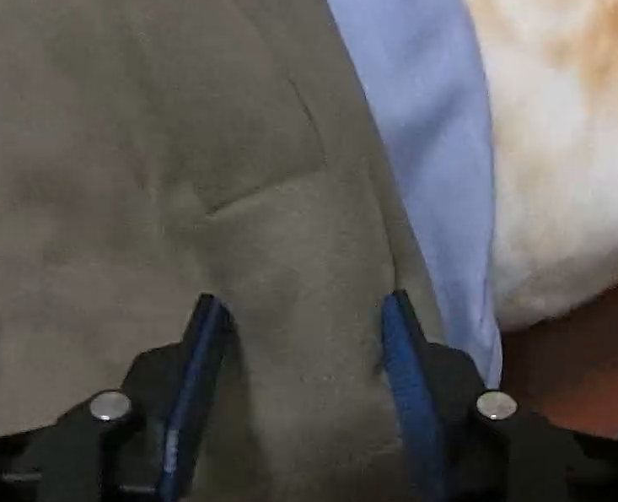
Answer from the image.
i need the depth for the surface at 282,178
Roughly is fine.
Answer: 14 cm.
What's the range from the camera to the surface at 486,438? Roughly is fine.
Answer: 8 cm.
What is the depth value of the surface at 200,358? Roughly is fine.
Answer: 10 cm.
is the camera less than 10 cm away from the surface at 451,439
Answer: Yes.
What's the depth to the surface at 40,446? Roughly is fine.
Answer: 7 cm.
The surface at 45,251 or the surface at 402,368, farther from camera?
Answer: The surface at 45,251.
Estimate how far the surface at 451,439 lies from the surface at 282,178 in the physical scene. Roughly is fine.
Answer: 9 cm.
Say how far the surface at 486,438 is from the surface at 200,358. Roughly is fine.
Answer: 6 cm.
